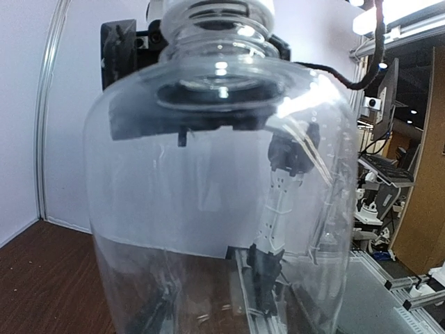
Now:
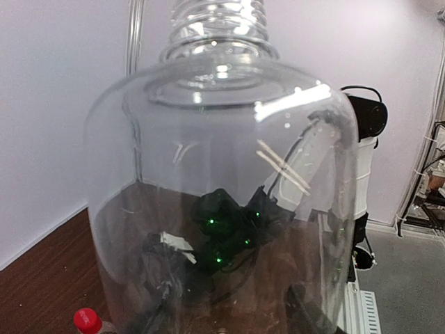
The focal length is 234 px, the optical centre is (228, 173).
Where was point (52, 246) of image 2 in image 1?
out of view
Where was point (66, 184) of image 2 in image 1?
out of view
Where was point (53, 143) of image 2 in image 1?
out of view
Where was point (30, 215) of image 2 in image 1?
out of view
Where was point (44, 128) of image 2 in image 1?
out of view
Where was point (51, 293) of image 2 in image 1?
out of view
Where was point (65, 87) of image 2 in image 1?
out of view
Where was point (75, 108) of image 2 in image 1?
out of view
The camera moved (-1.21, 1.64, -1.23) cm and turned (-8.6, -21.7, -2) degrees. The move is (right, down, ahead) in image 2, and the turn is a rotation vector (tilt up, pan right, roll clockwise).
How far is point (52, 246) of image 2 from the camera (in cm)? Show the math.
Same point in image 1: out of view, so can't triangulate
Estimated depth ≈ 46.2 cm
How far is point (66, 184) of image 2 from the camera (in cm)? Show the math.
Same point in image 1: out of view, so can't triangulate
Estimated depth ≈ 57.7 cm
